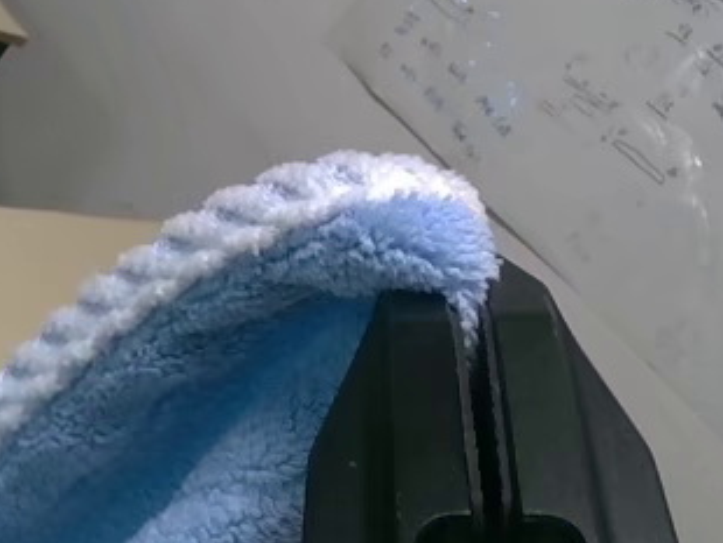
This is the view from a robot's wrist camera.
Q: What's the depth to point (234, 150)?
A: Around 1.50 m.
Q: At what distance from the camera does point (712, 238) appear?
A: Around 1.17 m.
Q: From where the camera sits, does point (234, 43) lie nearer than point (528, 15)? (yes/no)
A: No.
Q: Distance of point (658, 350) from the lens?
A: Around 1.19 m.
